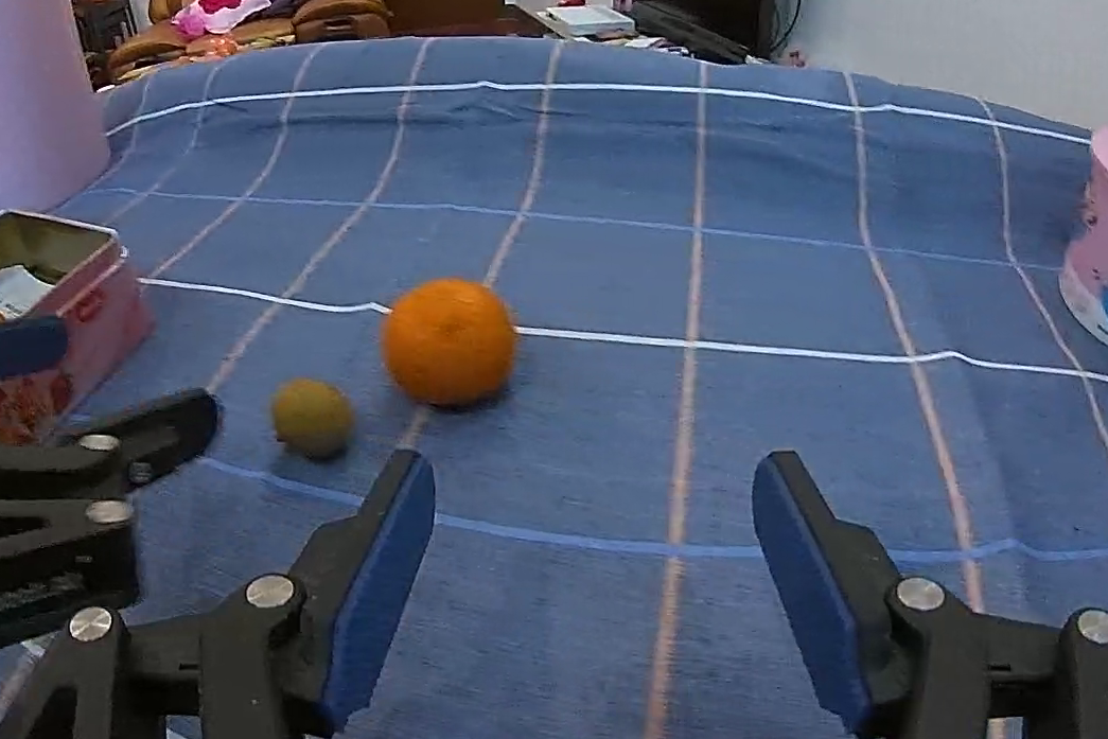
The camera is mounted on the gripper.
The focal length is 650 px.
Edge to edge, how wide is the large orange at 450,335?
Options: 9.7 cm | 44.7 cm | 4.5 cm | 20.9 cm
4.5 cm

